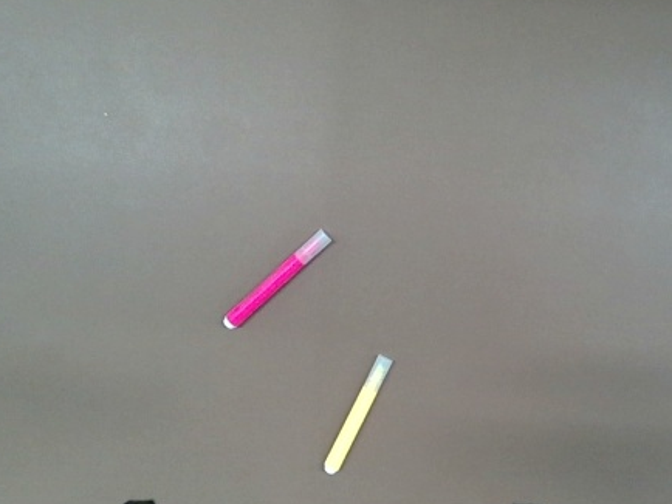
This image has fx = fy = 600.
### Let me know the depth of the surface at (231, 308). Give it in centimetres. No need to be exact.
Approximately 60 cm

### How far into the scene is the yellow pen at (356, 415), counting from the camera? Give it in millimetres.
Approximately 593 mm

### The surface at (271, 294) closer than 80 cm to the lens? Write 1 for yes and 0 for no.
1

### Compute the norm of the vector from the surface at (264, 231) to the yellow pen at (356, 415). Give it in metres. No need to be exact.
Approximately 0.20 m

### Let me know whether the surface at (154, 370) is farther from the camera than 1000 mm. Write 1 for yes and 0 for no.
0

